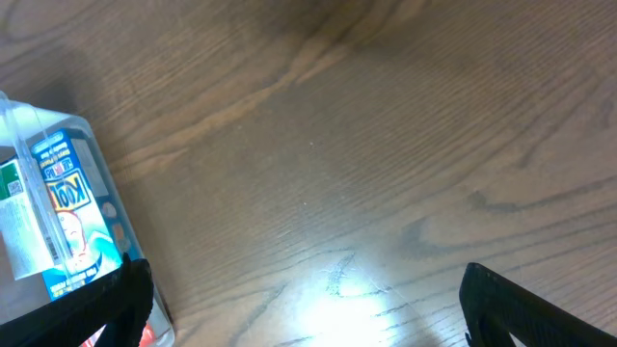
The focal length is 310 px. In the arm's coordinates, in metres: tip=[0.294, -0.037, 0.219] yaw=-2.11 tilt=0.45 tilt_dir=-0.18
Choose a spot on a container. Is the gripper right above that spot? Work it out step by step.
Container: at (67, 237)
Where the gripper would land: (345, 204)
Gap right in the image ≈ -0.299 m
Gap up in the image ≈ -0.039 m
Image right, in the arm's axes = (cos(yaw), sin(yaw)) = (cos(-2.11), sin(-2.11)) = (-0.513, -0.858)
Image up, in the arm's axes = (-sin(yaw), cos(yaw)) = (0.858, -0.513)
Move = gap right × image right + gap up × image up = -0.299 × (-0.513, -0.858) + (-0.039) × (0.858, -0.513) = (0.120, 0.277) m
New position = tip + move = (0.294, -0.037) + (0.120, 0.277) = (0.414, 0.240) m
Distance to move = √(0.120² + 0.277²) = 0.302 m
Lined up (within 0.02 m)? 0.302 ≥ 0.02, so no
